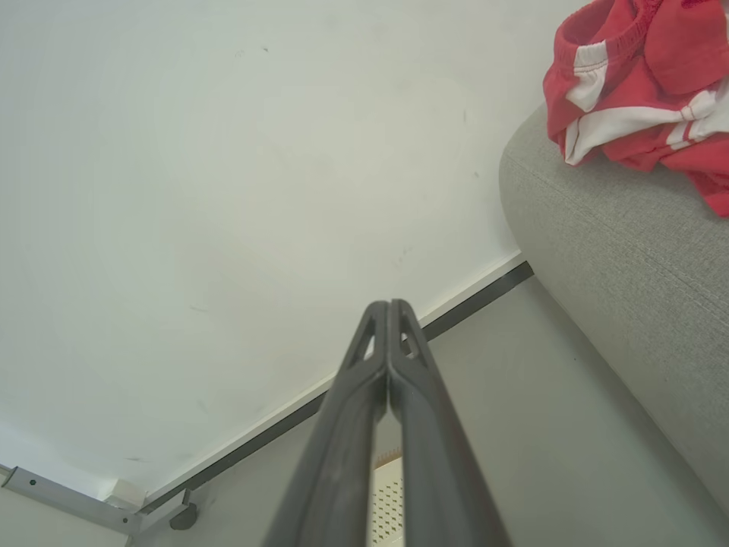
How far back from the lens is the spot at (269, 443)? No need to be exact. Write numbers in words. Ninety centimetres
So which is further, the spot at (714, 450) or the spot at (258, 510)? The spot at (258, 510)
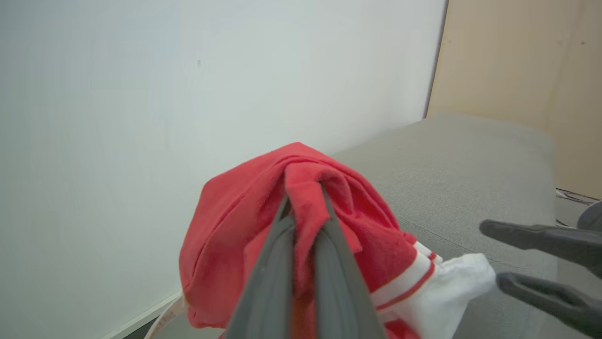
How far back from the lens is the spot at (123, 36)? No need to be exact. Write numbers in words. Thirty-five centimetres
So which is further, the spot at (293, 14) or the spot at (96, 259)? The spot at (293, 14)
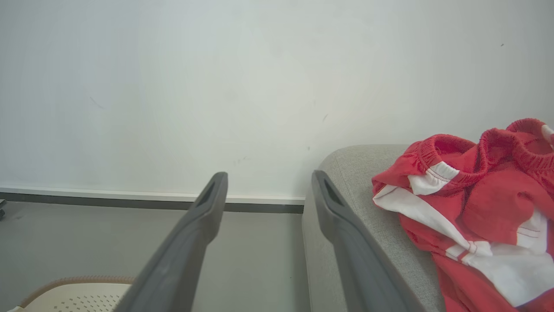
How far back from the lens is the spot at (63, 47)? No need to be exact. Write numbers in words. Forty-four centimetres
So which is further, the spot at (275, 95) or the spot at (451, 175)? The spot at (275, 95)
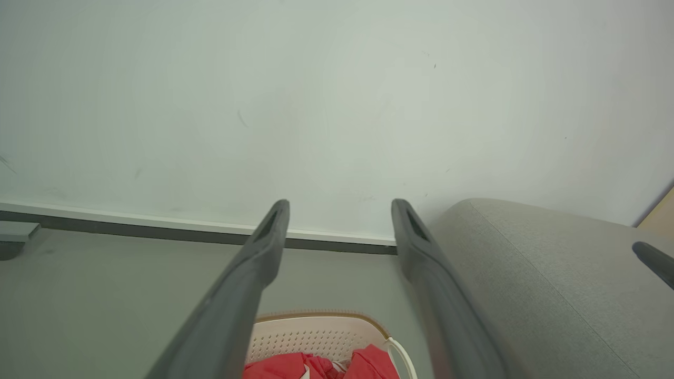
How far back from the lens is the spot at (384, 338)? No need to be exact. Write numbers in words. Forty-seven centimetres
